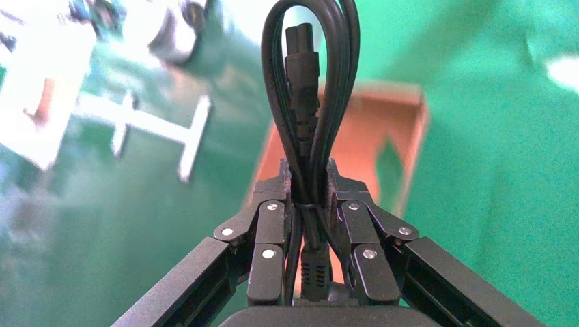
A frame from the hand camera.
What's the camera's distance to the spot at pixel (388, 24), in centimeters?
Estimated at 37.6 cm.
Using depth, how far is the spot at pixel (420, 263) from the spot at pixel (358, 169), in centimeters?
About 26.6 cm.
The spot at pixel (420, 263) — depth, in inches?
Maybe 3.7 in.
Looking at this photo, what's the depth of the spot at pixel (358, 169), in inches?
Depth: 14.0 in.
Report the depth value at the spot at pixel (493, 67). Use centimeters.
The camera is 30.5 cm from the spot at pixel (493, 67).
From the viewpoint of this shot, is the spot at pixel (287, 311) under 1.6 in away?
no
